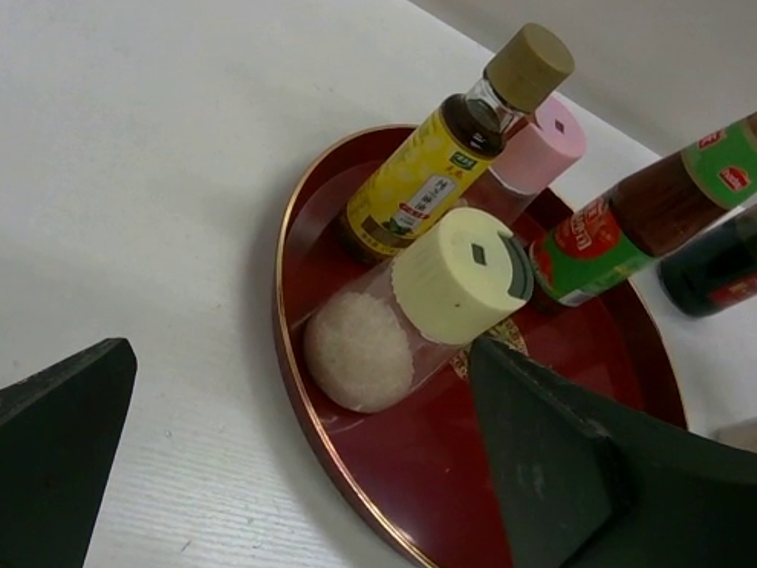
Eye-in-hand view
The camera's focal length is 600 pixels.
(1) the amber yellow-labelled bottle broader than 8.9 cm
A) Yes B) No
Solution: B
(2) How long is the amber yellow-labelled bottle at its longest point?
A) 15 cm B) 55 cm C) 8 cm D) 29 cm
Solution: A
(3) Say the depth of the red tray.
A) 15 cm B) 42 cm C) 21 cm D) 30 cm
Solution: D
